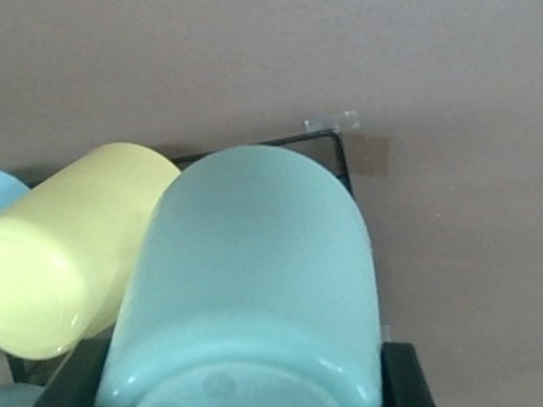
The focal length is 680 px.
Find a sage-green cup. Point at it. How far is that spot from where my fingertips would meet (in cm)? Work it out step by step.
Where the fingertips would meet: pixel (250, 374), depth ≈ 16.4 cm
Sage-green cup: pixel (239, 336), depth ≈ 12.2 cm
Forward = object depth − fingertip depth = 12.2 − 16.4 = -4.2 cm
Right of the fingertips ≈ 0.1 cm
Down from the fingertips ≈ -2.2 cm
Total distance = √(forward² + right² + down²) = √((-4.2)² + 0.1² + (-2.2)²) = 4.7 cm
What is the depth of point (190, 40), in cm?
38.9
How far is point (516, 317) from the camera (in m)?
0.399
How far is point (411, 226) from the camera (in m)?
0.396
